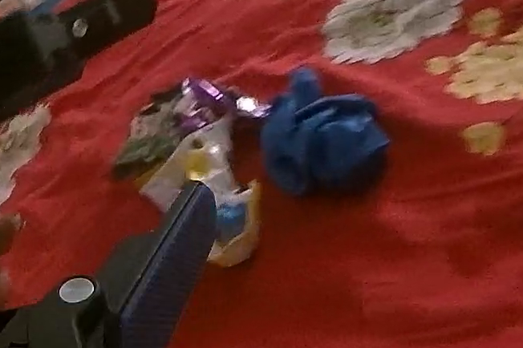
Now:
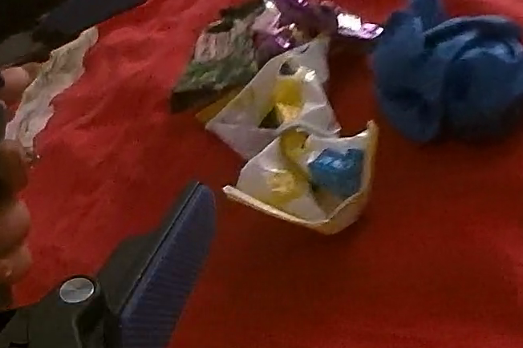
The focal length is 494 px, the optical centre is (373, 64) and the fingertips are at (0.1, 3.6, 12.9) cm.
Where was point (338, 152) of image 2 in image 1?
[230, 205]
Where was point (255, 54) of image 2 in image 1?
[176, 133]
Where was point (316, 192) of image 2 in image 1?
[215, 235]
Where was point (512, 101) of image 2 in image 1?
[359, 161]
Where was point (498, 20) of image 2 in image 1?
[354, 98]
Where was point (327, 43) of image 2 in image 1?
[230, 122]
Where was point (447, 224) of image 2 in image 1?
[314, 257]
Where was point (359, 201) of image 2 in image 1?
[248, 241]
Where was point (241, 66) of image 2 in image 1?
[165, 142]
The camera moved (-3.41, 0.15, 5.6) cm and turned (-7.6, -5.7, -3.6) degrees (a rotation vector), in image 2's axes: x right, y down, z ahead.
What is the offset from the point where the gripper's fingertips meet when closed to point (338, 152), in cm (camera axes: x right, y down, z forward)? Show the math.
Same point in image 1: (230, 205)
Lens distortion: too large to triangulate
Depth by eye ~ 16.7 cm
Right of the camera = (x - centre x) * depth / focal length = (338 - 373) * 16.7 / 494 = -1.2 cm
Down from the camera = (y - centre y) * depth / focal length = (152 - 64) * 16.7 / 494 = 3.0 cm
Offset = (right, down, depth) - fingertips = (-1.2, 3.0, 16.7) - (0.1, 3.6, 12.9) = (-1.3, -0.6, 3.8) cm
Would the fingertips close on that exact spot? no
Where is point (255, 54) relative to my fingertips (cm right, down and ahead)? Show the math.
Same point in image 1: (176, 133)
Lens distortion: too large to triangulate
Depth by eye ~ 24.2 cm
Right of the camera = (x - centre x) * depth / focal length = (255 - 373) * 24.2 / 494 = -5.8 cm
Down from the camera = (y - centre y) * depth / focal length = (54 - 64) * 24.2 / 494 = -0.5 cm
Offset = (right, down, depth) - fingertips = (-5.8, -0.5, 24.2) - (0.1, 3.6, 12.9) = (-5.9, -4.1, 11.3) cm
Would the fingertips close on that exact spot? no
